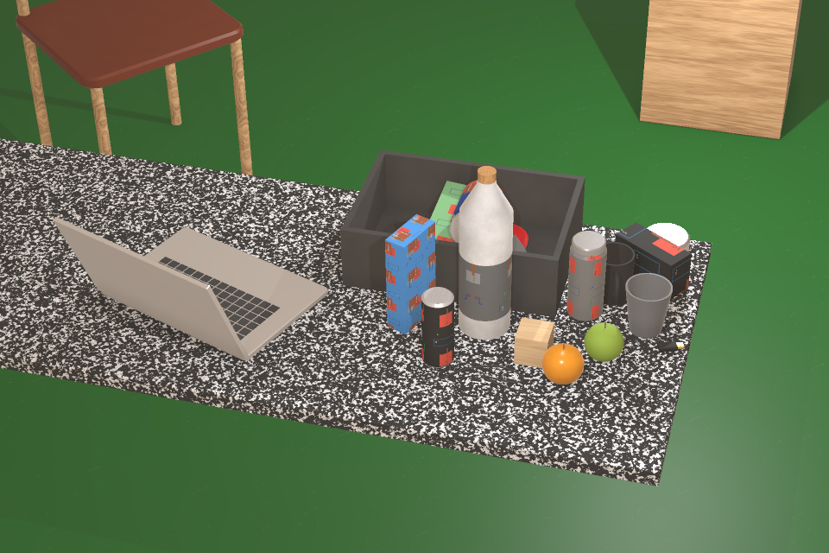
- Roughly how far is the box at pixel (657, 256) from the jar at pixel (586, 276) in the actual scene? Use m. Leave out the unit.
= 0.16
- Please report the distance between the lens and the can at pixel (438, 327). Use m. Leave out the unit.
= 2.67
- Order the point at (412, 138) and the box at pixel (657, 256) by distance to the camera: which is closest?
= box at pixel (657, 256)
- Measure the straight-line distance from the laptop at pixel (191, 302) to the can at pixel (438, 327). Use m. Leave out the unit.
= 0.40
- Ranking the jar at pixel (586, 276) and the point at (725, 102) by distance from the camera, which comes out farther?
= point at (725, 102)
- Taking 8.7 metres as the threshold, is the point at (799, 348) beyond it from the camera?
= No
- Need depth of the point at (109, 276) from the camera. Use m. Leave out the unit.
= 2.80
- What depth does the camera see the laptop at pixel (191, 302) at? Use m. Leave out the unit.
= 2.66
